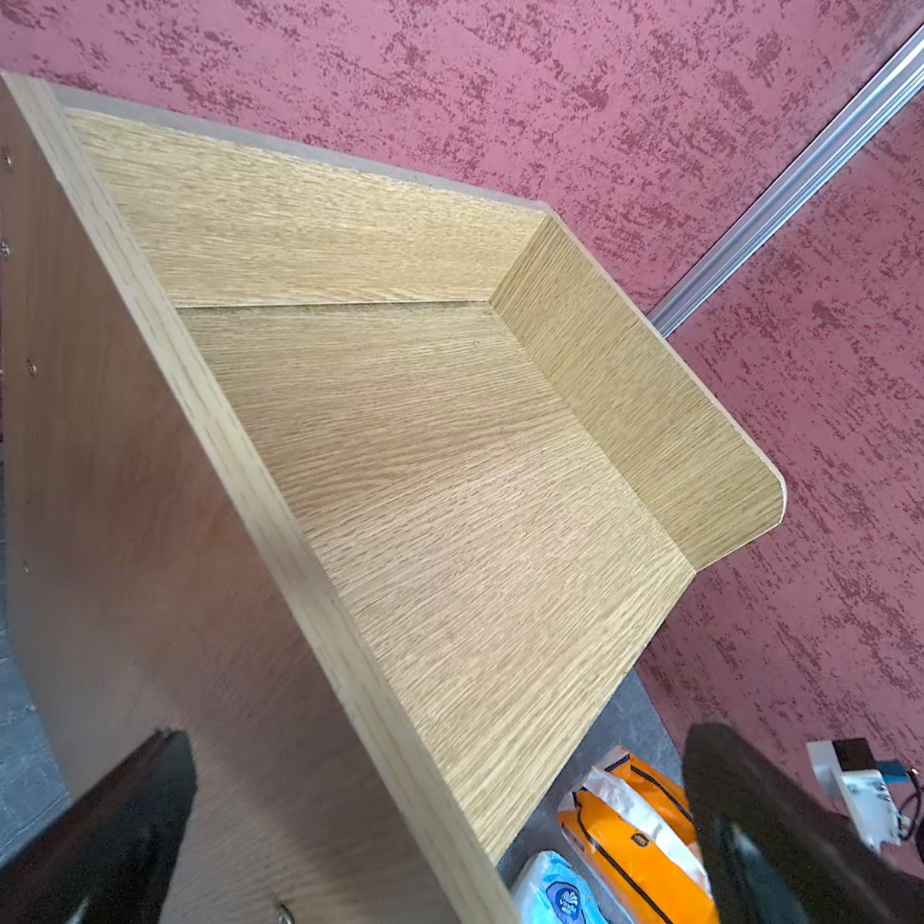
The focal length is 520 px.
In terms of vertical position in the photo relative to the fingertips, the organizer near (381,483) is further up.
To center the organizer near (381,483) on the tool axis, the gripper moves 1.1 inches to the left and 1.4 inches down.
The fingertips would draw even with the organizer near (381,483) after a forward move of 6.1 inches.
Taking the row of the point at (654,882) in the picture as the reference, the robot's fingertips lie above it.
